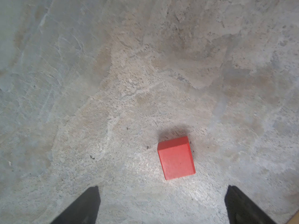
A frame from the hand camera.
For a 2 in opening, is the loose red block at (x=176, y=158) narrow enough? (Y/N) Answer: Y.
The loose red block at (x=176, y=158) is how far from the camera (inches)? Answer: 5.6 in.
